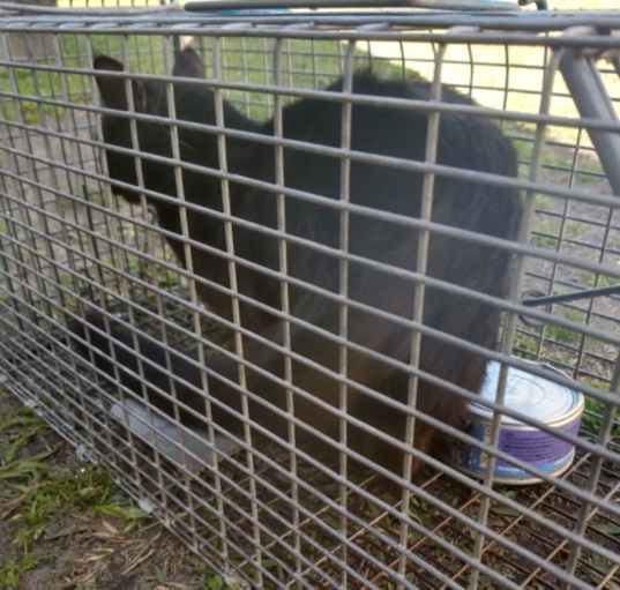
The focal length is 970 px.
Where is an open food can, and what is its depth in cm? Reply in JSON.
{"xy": [520, 432], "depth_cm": 69.0}
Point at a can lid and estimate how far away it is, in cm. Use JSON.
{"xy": [528, 396], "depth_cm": 73.3}
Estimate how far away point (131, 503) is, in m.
0.72
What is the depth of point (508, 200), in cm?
59.5
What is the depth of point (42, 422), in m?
0.81
